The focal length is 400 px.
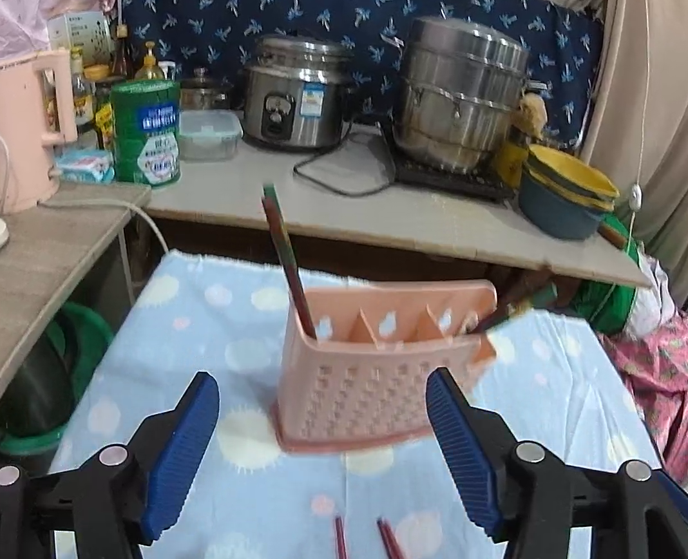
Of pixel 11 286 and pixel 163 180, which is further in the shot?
pixel 163 180

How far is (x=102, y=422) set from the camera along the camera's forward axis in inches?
11.80

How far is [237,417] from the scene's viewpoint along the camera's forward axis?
1.129 feet

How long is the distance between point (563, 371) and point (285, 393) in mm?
397

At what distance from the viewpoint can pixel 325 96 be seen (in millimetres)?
801

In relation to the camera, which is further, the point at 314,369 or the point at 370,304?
the point at 370,304

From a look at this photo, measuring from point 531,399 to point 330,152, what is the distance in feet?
2.33

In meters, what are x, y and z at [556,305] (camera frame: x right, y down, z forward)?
(0.538, 0.068, 0.901)

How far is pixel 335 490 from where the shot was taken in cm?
30.8

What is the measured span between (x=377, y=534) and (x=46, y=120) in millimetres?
698

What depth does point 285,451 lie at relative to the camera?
328 millimetres

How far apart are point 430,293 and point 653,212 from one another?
49.97 inches

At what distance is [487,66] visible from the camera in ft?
2.16

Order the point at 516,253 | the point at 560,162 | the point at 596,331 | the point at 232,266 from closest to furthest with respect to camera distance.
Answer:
the point at 232,266 → the point at 516,253 → the point at 560,162 → the point at 596,331

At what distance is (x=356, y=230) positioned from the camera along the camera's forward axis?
63.5 centimetres

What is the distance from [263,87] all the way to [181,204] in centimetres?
34.7

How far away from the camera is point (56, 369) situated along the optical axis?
532mm

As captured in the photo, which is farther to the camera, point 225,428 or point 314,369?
point 225,428

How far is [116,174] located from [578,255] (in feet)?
3.04

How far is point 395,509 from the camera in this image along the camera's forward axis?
30.1 cm

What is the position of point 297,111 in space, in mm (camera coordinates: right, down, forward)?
(-96, -361, 793)

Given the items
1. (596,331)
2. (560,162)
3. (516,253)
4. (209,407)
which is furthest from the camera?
(596,331)

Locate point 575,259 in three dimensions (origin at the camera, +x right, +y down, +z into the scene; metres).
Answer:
(0.477, -0.038, 0.716)
